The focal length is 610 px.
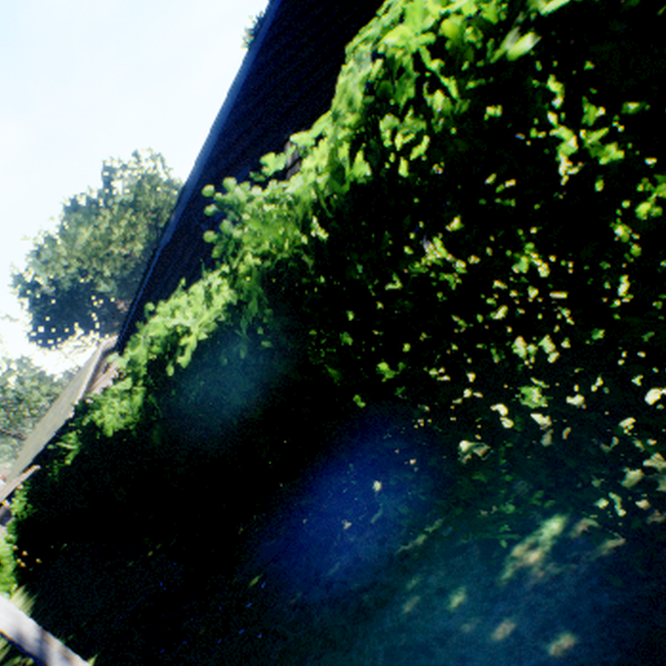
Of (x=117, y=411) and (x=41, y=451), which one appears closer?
(x=117, y=411)

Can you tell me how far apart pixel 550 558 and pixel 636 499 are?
3.99 feet

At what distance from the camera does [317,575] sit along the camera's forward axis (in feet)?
20.3

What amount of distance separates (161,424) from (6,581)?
25818 millimetres

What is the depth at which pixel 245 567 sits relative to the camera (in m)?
7.88

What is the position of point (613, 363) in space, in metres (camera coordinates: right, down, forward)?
(1.20, 0.15, 2.77)

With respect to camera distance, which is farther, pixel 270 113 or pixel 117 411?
pixel 270 113

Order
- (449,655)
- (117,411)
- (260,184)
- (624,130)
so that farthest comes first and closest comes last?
(260,184) > (117,411) > (449,655) > (624,130)

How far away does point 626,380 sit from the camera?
2.71 metres

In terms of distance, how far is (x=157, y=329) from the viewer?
16.6 ft

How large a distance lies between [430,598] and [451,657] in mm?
694

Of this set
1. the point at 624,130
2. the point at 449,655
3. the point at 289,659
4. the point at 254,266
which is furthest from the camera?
the point at 289,659

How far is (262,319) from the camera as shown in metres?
4.37

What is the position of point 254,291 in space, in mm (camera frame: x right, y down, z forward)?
(-471, -225, 3639)

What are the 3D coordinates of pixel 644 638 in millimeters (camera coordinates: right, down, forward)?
(1618, 1601, 3109)

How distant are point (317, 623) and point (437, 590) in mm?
1465

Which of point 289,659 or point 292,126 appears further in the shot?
point 292,126

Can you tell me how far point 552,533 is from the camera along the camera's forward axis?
4.27 meters

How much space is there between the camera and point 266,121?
50.2ft

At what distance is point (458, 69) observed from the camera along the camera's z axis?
2435mm

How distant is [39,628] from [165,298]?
16107mm

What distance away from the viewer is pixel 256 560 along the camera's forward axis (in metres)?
7.81

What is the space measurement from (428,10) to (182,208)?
11852mm
